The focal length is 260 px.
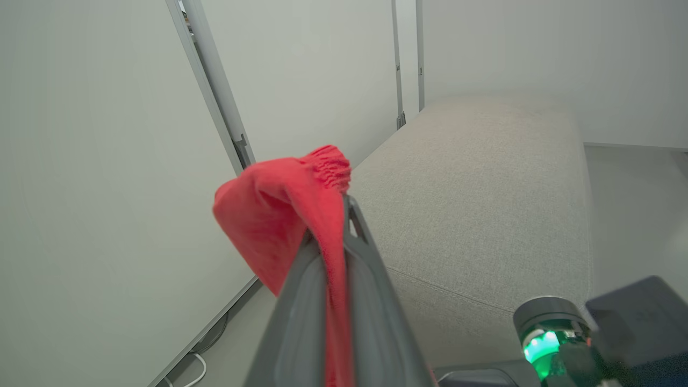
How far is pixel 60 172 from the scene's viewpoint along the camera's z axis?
42.9cm

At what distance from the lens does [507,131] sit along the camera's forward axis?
2.435ft

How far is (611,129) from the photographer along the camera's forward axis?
1.074 metres

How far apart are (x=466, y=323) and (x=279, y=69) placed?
2.563 ft

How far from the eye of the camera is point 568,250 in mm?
391

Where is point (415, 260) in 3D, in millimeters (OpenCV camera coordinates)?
(119, 125, 433)

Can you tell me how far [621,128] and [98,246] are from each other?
177.5 cm

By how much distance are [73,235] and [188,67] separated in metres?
0.406

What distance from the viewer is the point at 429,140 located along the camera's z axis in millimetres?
784

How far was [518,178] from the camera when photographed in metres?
0.541

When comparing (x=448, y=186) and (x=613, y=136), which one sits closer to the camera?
(x=448, y=186)

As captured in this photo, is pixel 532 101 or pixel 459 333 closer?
pixel 459 333

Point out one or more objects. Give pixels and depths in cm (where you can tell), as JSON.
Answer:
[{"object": "seat", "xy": [484, 187], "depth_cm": 53.4}, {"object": "red shorts", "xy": [279, 209]}]

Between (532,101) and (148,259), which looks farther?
(532,101)

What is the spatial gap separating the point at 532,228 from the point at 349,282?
0.478 meters

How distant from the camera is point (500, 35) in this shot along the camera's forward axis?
3.628ft

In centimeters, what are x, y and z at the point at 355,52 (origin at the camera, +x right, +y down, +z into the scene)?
(5.0, -54.9, 108.2)

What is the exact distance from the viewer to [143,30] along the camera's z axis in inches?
19.70
